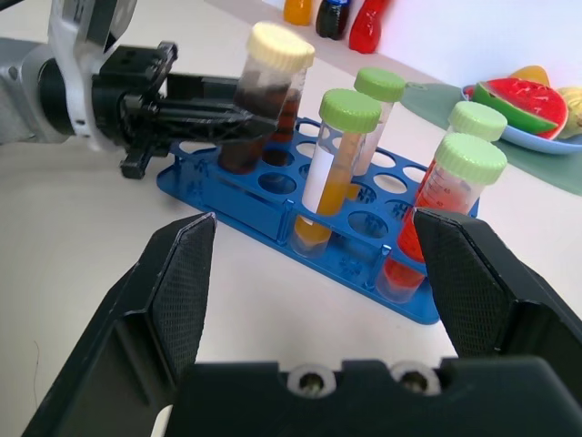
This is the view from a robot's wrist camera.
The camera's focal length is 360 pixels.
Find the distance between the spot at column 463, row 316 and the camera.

about 0.077 m

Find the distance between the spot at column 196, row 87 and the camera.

about 0.268 m

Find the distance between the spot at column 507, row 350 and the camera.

about 0.066 m

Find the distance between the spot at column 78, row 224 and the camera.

about 0.247 m

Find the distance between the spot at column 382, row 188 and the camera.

about 0.305 m

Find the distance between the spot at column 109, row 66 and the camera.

about 0.206 m

